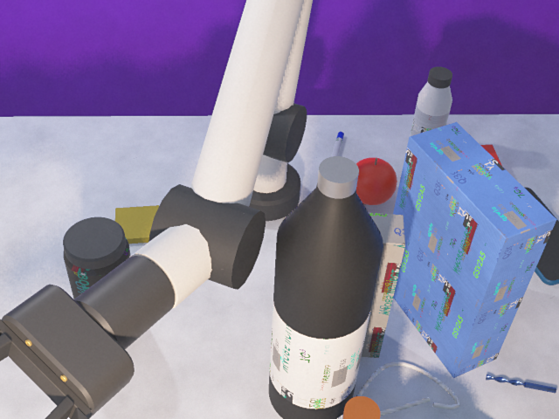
From the box seen at column 465, row 246 to the bottle seen at column 322, row 296 it is 18cm.
From point column 477, row 285 to point column 152, row 321 it is 32cm.
From point column 327, row 365 to point column 224, row 46 it is 69cm.
From point column 115, row 400 to point column 448, row 232 it is 37cm.
Between point column 448, row 232 and point column 152, row 321, the more distant from the lens is point column 448, row 232.
